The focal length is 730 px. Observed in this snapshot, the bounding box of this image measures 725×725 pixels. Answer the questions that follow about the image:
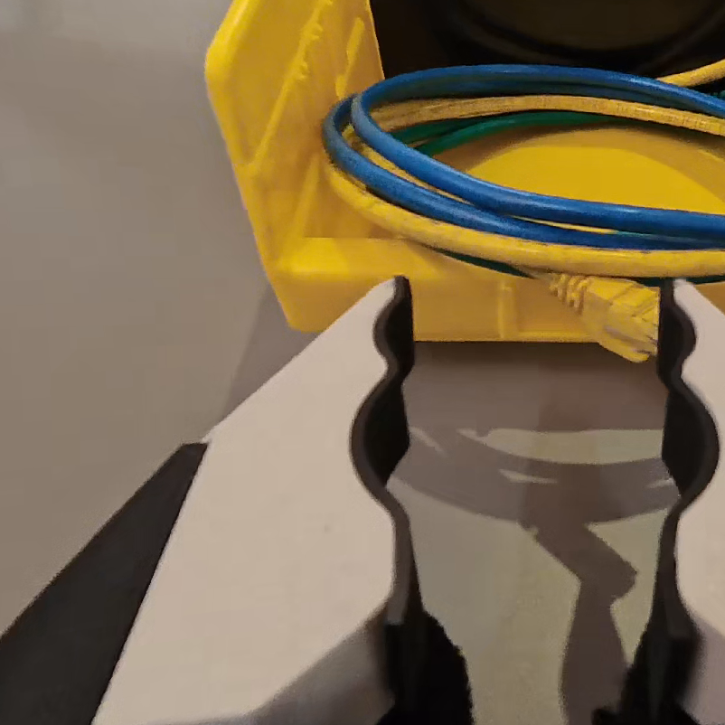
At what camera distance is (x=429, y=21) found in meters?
0.296

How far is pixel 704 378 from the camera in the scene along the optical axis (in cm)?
9.5

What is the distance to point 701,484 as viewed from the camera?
9.0 centimetres

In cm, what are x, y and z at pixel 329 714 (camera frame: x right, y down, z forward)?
(-0.2, 3.3, 7.0)

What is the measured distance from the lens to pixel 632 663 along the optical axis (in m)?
0.170

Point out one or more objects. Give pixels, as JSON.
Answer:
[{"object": "ethernet cords", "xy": [577, 185]}]

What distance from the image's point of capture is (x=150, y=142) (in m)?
0.348

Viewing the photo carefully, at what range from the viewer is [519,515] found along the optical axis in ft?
0.664

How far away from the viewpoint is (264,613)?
0.076m

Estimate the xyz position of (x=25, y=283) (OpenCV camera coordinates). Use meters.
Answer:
(-0.111, -0.028, 0.299)

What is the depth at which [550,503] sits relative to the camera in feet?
0.665
